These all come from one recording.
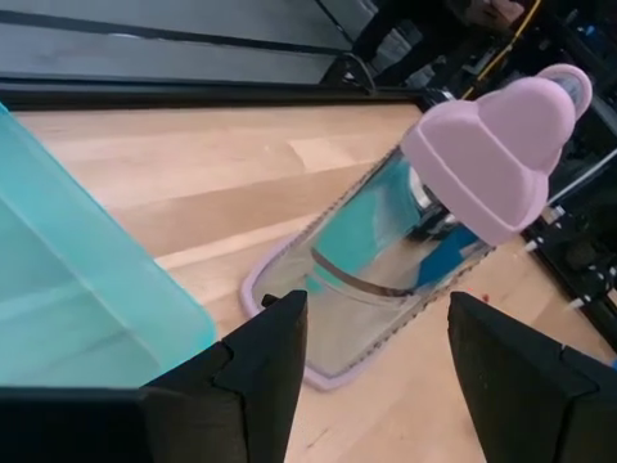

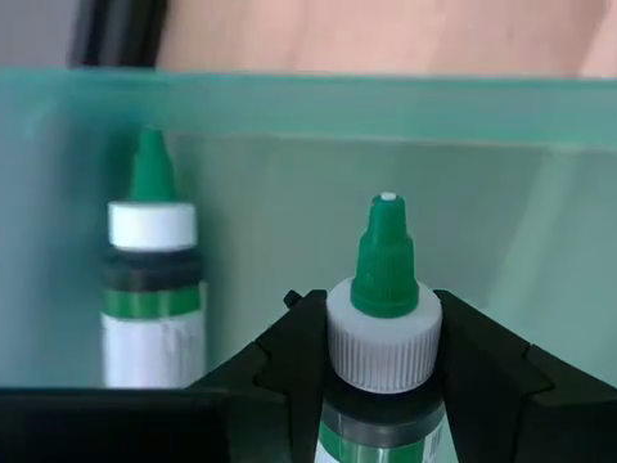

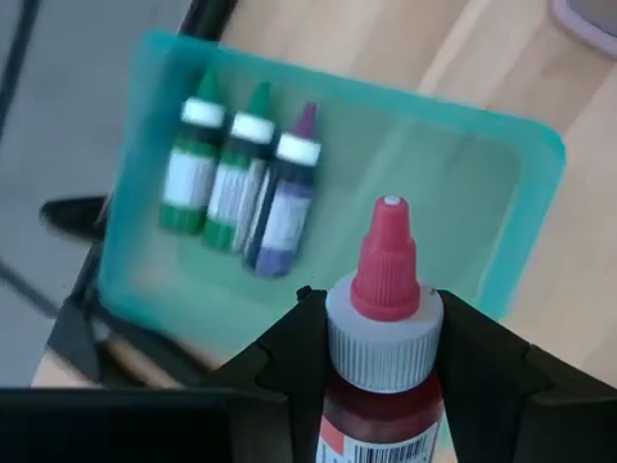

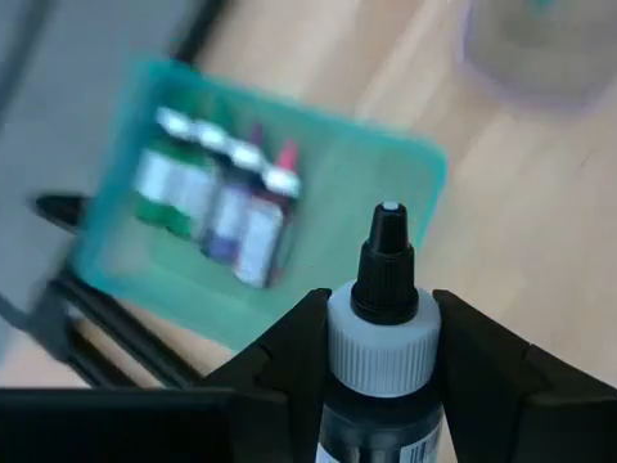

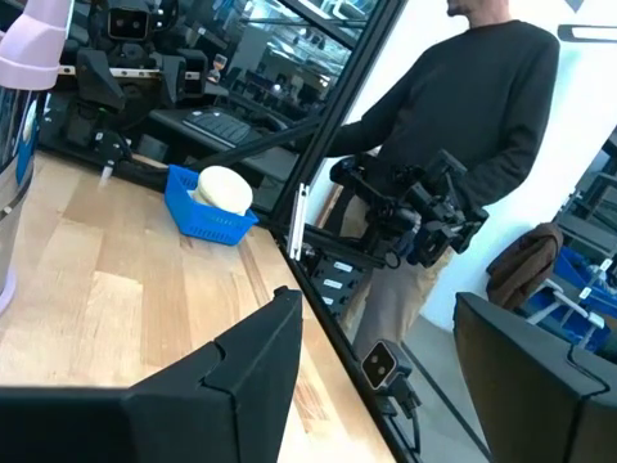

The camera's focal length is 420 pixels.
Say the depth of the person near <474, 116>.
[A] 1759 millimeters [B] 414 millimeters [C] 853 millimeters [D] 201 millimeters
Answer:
C
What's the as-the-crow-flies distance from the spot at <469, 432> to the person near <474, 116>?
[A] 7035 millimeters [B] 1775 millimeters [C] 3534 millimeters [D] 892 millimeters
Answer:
B
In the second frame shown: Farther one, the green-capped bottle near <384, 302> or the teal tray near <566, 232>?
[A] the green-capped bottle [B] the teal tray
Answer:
B
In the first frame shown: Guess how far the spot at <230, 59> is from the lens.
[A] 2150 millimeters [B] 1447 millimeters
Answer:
A
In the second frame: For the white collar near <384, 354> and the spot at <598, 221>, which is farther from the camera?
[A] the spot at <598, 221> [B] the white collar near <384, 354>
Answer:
A
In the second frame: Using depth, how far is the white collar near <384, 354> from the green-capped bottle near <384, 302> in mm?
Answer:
10 millimeters
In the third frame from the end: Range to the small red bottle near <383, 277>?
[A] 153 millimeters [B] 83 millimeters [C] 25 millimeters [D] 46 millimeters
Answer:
B
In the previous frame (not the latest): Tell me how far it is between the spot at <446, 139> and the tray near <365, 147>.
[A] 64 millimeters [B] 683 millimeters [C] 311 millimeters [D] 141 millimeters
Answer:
A
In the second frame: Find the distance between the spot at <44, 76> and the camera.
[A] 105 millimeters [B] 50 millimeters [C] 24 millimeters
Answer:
A
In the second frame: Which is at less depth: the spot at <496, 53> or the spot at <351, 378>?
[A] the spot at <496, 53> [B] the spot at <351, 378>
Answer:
B
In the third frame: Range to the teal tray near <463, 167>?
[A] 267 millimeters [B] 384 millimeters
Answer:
A
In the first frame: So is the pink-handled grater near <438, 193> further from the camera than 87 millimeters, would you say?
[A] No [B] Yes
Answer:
B
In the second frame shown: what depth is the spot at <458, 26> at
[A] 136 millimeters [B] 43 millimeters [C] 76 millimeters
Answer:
A
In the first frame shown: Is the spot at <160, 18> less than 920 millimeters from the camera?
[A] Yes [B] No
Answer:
B
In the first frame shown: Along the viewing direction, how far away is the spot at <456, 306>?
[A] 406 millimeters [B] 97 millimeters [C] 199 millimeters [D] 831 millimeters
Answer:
B
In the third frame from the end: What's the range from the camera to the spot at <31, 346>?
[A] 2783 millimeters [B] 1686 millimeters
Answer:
B
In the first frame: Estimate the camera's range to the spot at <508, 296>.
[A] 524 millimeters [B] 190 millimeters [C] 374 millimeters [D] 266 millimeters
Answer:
A
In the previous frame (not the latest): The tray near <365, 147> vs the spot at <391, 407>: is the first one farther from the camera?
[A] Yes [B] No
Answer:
A
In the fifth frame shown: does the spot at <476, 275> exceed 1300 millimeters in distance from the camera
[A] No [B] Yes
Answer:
B
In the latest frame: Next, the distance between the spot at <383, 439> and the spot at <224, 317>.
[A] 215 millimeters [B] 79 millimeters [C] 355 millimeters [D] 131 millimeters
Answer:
A
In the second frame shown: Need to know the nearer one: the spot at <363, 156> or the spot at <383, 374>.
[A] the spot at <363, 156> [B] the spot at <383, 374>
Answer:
B
